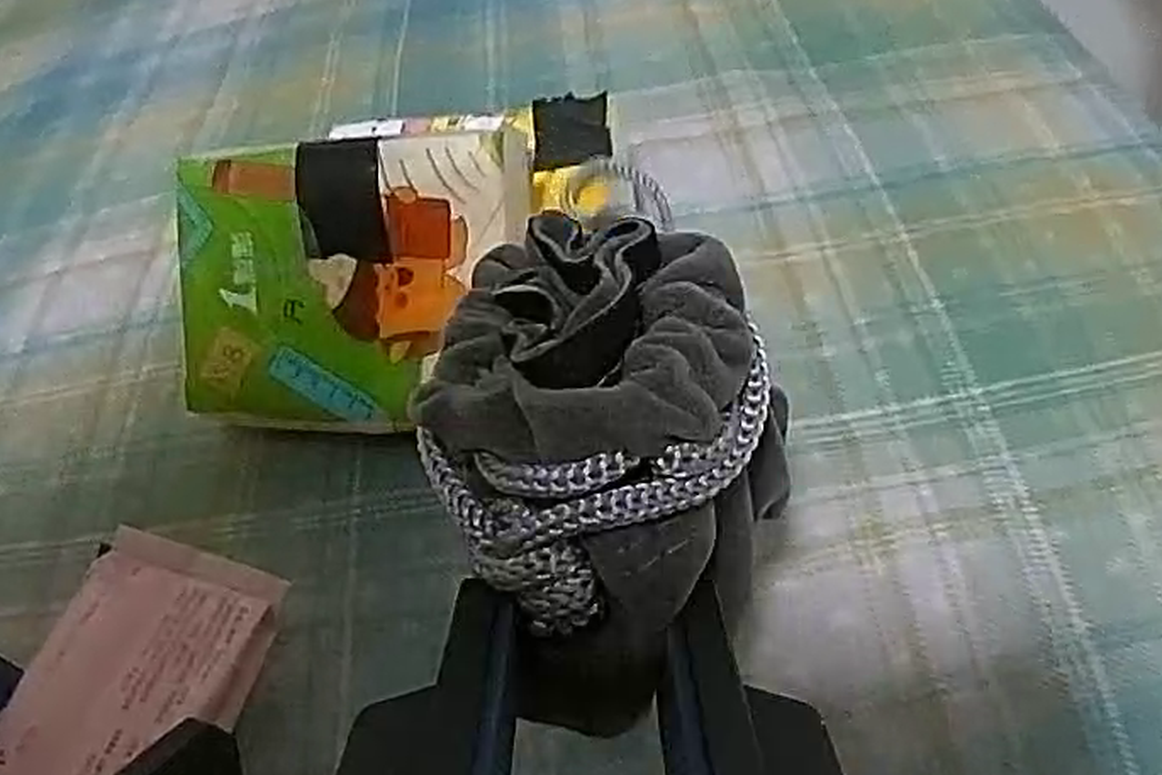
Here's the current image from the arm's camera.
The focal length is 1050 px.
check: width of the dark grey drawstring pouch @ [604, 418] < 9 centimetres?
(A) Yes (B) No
A

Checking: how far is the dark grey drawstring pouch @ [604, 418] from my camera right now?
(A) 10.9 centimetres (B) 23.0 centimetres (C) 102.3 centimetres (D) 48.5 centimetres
A

